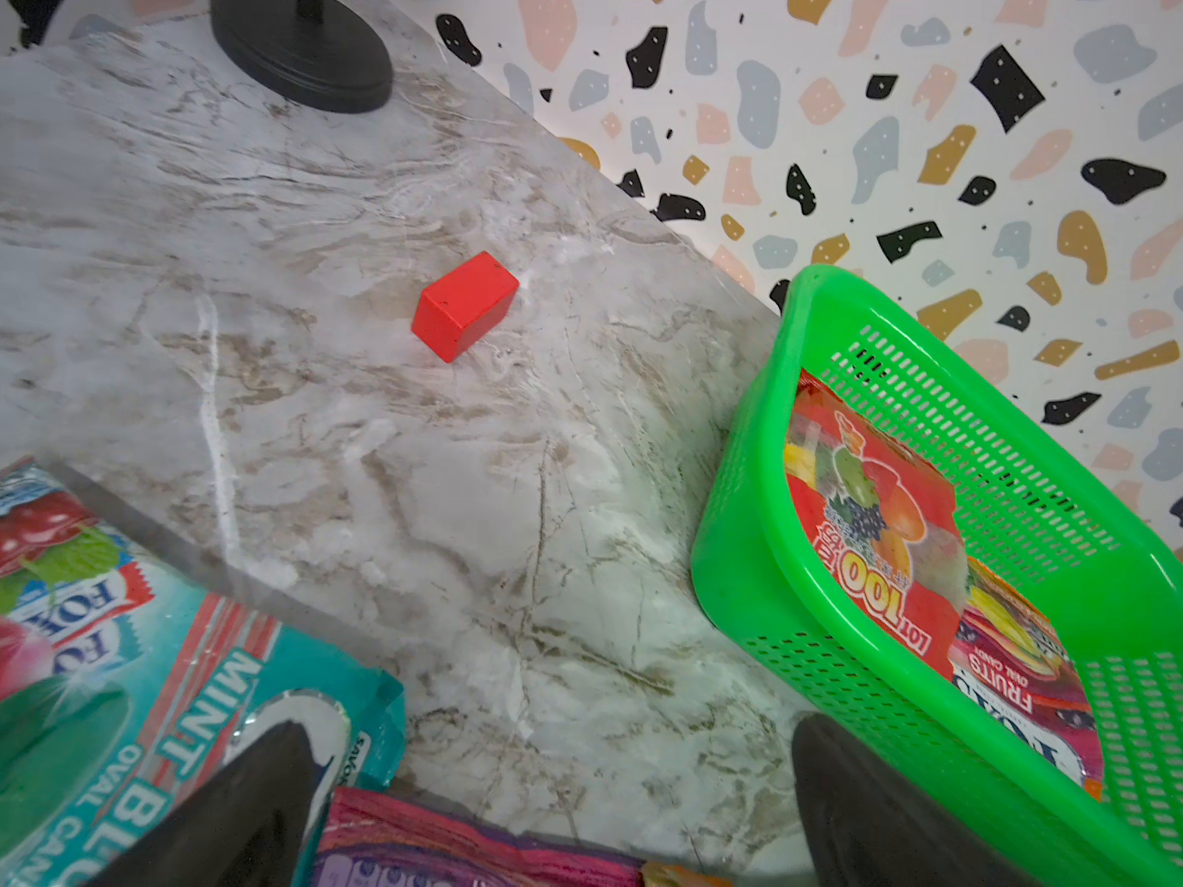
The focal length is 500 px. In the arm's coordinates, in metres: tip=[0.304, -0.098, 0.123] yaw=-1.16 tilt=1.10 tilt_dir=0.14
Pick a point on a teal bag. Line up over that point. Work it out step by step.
Teal bag: pixel (4, 653)
Where the gripper would land: (411, 771)
Error right in the image ~ -0.115 m
Error up in the image ~ 0.023 m
Image right, in the arm's axes = (cos(yaw), sin(yaw)) = (cos(-1.16), sin(-1.16)) = (0.399, -0.917)
Image up, in the arm's axes = (-sin(yaw), cos(yaw)) = (0.917, 0.399)
Move = error right * image right + error up * image up = -0.115 * (0.399, -0.917) + 0.023 * (0.917, 0.399) = (-0.025, 0.115) m
Goal = tip + move = (0.304, -0.098) + (-0.025, 0.115) = (0.279, 0.017) m
Distance to move = sqrt((-0.025)**2 + 0.115**2) = 0.118 m
Already lined up (within 0.02 m)? 0.118 >= 0.02, so no
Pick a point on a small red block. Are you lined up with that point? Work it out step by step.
Small red block: pixel (463, 306)
Where the gripper would land: (411, 771)
Error right in the image ~ -0.008 m, after correcting for the viewing angle (in raw pixels, the point is right of the landing spot)
Error up in the image ~ 0.193 m
Image right, in the arm's axes = (cos(yaw), sin(yaw)) = (cos(-1.16), sin(-1.16)) = (0.399, -0.917)
Image up, in the arm's axes = (-sin(yaw), cos(yaw)) = (0.917, 0.399)
Move = error right * image right + error up * image up = -0.008 * (0.399, -0.917) + 0.193 * (0.917, 0.399) = (0.174, 0.084) m
Goal = tip + move = (0.304, -0.098) + (0.174, 0.084) = (0.478, -0.014) m
Distance to move = sqrt(0.174**2 + 0.084**2) = 0.193 m
Lined up (within 0.02 m)? 0.193 >= 0.02, so no
